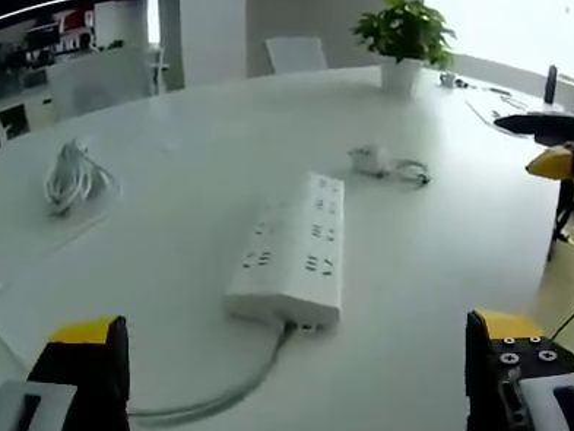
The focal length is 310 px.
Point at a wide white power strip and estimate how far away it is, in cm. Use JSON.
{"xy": [287, 278], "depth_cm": 22.9}
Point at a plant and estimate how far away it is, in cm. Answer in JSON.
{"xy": [403, 31], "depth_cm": 88.5}
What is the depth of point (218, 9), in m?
2.608
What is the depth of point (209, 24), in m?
2.625
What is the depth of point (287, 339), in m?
0.212
